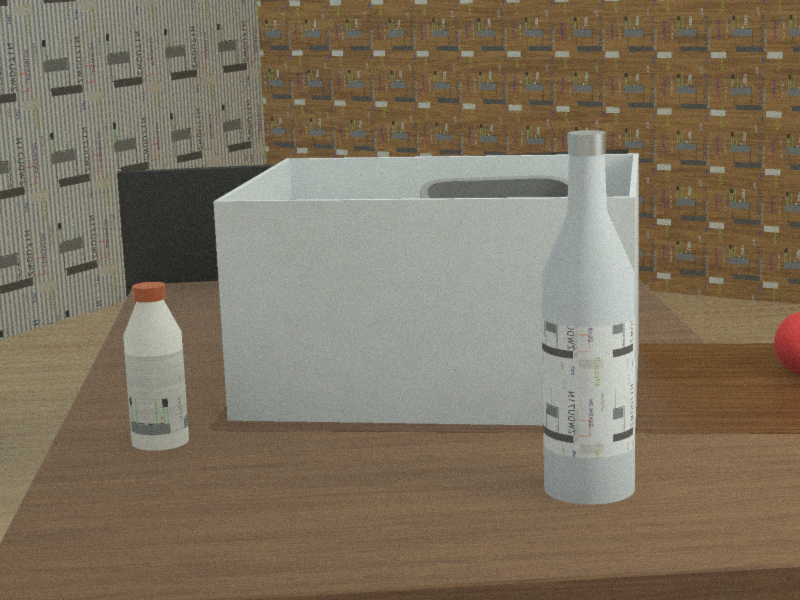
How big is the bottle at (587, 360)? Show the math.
Physical size ≈ 30.4 cm
Opposite edges: (587, 130), (587, 503)
Apparent size = 503 − 130 = 373 px
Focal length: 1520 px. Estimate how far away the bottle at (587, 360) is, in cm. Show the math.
Depth = focal length × physical size / apparent size = 1520 × 30.4 / 373 = 123.9 cm
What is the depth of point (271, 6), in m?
5.566
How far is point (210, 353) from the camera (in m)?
1.764
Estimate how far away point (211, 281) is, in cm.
215.7
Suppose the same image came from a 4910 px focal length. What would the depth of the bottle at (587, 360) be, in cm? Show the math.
Depth = focal length × physical size / apparent size = 4910 × 30.4 / 373 = 400.2 cm
